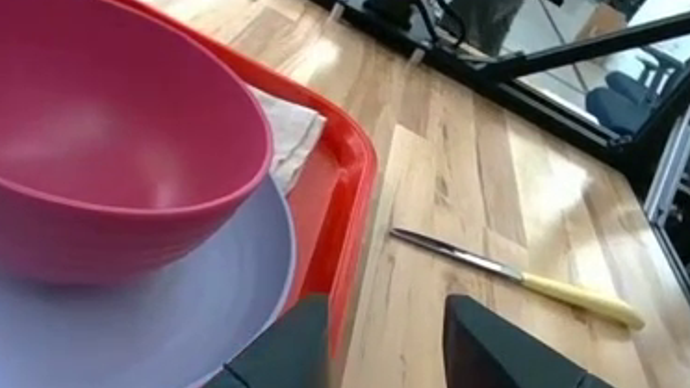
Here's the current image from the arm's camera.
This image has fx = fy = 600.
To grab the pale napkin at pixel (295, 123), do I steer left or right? left
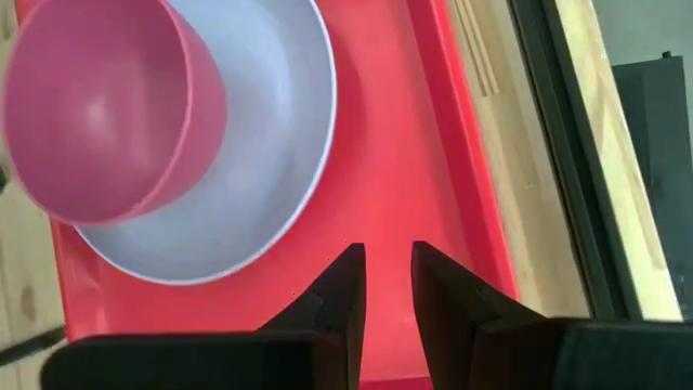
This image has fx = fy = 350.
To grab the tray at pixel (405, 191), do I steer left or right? right
